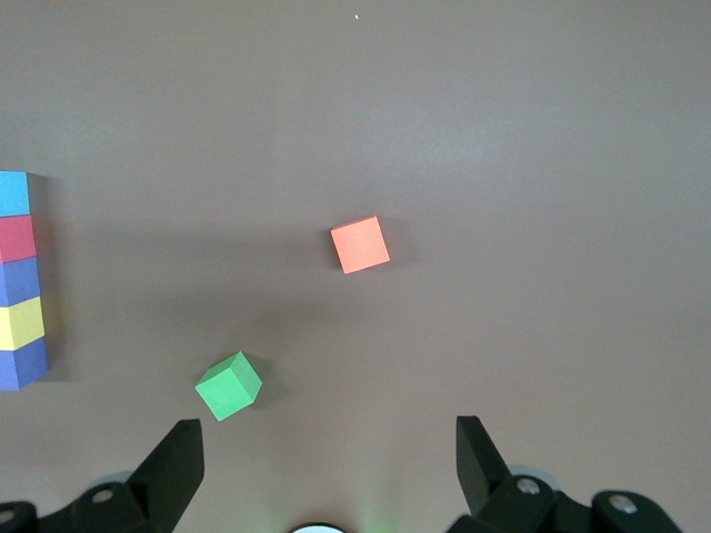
Prompt: would the orange cube @ (359, 241) be more than 30 mm across
Reply YES or NO.
Response: YES

Prompt: From where this photo was taken, how far away is the blue block @ (11, 200) (millimeters)?
Response: Around 573 mm

